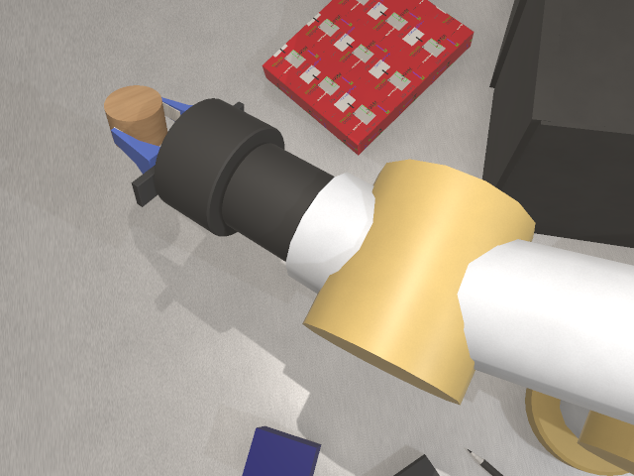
Given the point at [229, 74] and the point at [192, 175], return the one closer to the camera. Return JSON. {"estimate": "point at [192, 175]"}
Check whether the distance from the camera to the box located at [367, 62] exceeds 130 centimeters. Return JSON. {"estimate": false}
Please report the distance between the lens and the point at [612, 242]. Report lengths in centimeters. Return JSON. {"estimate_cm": 66}
